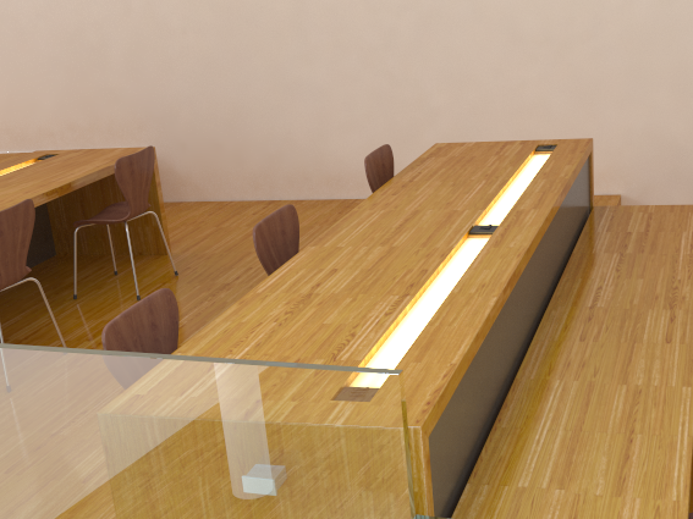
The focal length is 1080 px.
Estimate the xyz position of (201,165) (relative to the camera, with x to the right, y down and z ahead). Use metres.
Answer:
(-0.98, -0.63, 7.38)

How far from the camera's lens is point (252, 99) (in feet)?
23.4

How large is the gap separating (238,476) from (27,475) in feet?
1.89

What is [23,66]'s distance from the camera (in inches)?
299

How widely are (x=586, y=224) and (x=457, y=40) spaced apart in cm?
214

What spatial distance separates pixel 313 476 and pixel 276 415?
0.49 ft

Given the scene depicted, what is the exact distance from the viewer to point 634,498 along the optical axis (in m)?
2.46

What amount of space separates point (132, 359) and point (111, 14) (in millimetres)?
5387

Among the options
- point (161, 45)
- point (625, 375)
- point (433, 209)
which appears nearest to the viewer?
point (625, 375)

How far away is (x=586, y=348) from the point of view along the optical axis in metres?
3.39

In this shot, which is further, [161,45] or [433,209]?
[161,45]

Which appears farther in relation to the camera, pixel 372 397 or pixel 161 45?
pixel 161 45

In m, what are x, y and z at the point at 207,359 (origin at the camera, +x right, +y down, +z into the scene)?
(-0.29, 0.21, 2.24)

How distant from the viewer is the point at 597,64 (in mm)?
6370

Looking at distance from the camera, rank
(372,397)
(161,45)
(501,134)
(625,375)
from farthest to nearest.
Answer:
(161,45) > (501,134) > (625,375) > (372,397)

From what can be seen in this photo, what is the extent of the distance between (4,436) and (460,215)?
1921 mm

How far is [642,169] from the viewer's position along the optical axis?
21.2 feet

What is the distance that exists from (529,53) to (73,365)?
4660mm

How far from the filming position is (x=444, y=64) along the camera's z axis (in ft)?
21.8

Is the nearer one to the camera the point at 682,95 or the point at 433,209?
the point at 433,209

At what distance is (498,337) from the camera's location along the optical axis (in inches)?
120

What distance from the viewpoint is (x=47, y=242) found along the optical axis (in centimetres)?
630

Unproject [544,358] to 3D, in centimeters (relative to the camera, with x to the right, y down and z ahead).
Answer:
(62, 31, 334)
